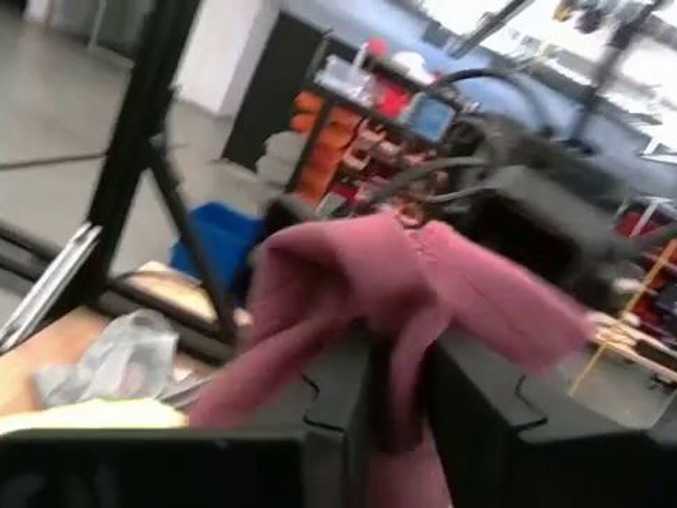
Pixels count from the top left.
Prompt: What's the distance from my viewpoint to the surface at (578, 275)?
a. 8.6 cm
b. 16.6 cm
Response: b

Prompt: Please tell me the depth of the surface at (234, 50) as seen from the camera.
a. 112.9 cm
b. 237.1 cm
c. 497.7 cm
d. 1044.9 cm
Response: c

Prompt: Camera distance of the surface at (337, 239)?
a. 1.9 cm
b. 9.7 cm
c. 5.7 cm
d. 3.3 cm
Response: b

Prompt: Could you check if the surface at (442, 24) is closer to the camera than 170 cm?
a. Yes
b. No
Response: b

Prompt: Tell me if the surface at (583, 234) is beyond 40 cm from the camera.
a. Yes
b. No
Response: b

